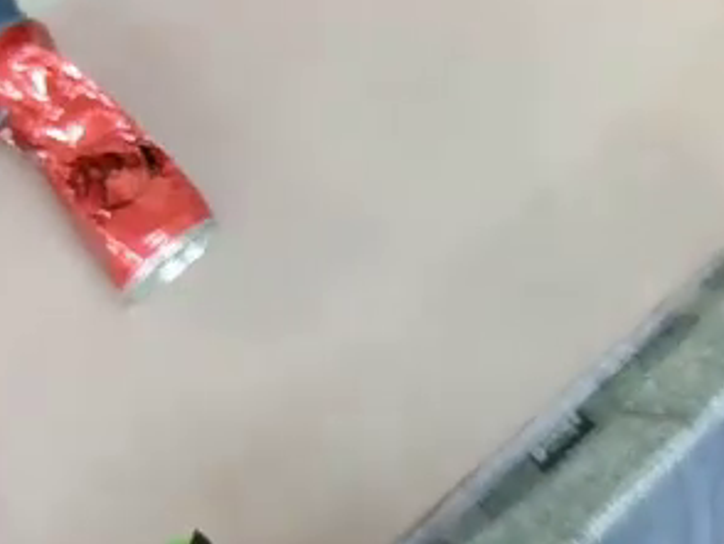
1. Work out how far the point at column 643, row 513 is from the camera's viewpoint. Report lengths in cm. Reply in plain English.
Approximately 39.5 centimeters.
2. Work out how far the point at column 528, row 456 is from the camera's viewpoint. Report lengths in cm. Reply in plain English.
It's roughly 39.1 centimeters from the lens.
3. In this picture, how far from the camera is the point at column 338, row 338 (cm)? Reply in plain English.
Roughly 39.5 centimeters from the viewpoint.
